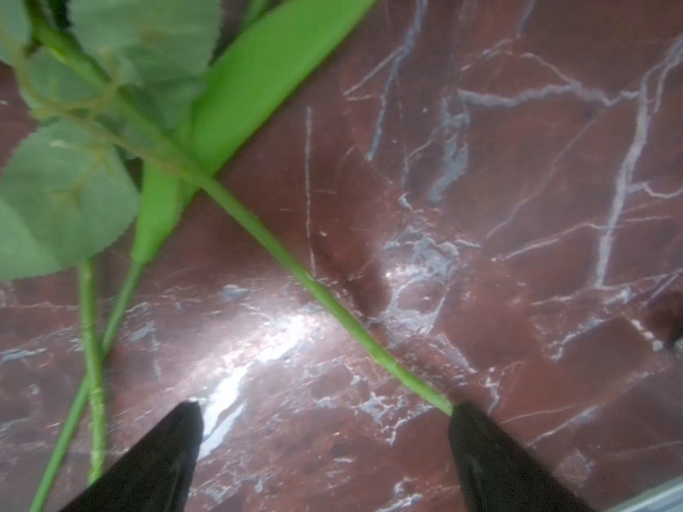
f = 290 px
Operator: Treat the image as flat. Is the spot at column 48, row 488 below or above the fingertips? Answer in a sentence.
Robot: The spot at column 48, row 488 appears below the fingertips in the image.
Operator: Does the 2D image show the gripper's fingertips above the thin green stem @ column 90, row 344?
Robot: No.
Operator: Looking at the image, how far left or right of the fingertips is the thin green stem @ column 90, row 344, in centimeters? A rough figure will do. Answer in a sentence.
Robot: The side offset from the fingertips to the thin green stem @ column 90, row 344 works out to 10cm left.
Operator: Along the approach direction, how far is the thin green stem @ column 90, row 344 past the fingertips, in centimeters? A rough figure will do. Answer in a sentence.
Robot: Moving straight along its axis, the tool tip reaches the level of the thin green stem @ column 90, row 344 after 3cm.
